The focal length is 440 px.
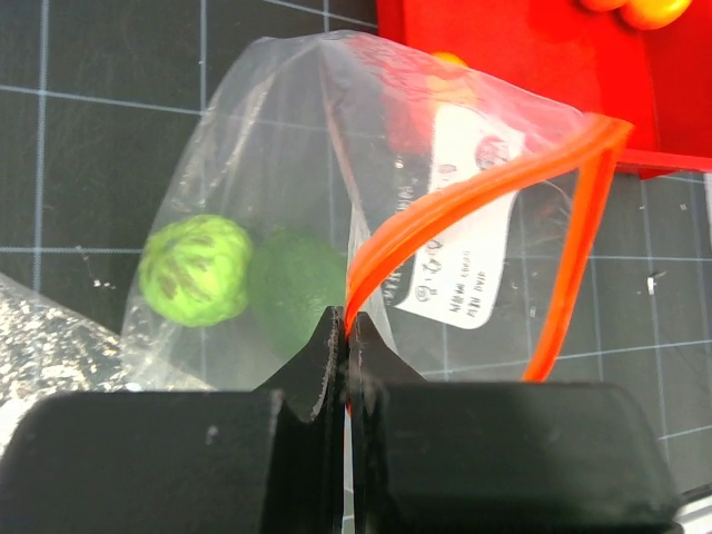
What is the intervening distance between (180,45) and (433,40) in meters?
0.237

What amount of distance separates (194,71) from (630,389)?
1.828 feet

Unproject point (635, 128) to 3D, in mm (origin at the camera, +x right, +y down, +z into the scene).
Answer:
(350, -177, 542)

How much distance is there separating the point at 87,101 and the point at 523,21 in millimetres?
444

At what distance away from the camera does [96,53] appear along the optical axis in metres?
0.307

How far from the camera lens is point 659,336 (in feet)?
1.743

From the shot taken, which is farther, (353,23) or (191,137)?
(353,23)

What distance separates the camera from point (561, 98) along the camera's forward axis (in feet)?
1.616

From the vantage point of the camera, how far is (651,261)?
538 millimetres

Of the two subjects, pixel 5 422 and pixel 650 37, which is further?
pixel 650 37

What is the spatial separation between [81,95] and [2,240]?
11.2 centimetres

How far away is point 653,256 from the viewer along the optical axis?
1.777ft

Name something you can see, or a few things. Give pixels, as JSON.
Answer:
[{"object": "zipper", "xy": [467, 200]}, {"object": "zip-top bag", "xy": [334, 167]}]

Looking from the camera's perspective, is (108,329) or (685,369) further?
(685,369)

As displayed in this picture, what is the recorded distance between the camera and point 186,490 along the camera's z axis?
1.17 inches

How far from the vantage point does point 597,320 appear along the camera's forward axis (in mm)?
489

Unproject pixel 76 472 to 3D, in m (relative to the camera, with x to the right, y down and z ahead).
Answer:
(-0.020, 0.014, 0.031)

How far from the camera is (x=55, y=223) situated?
0.942 ft
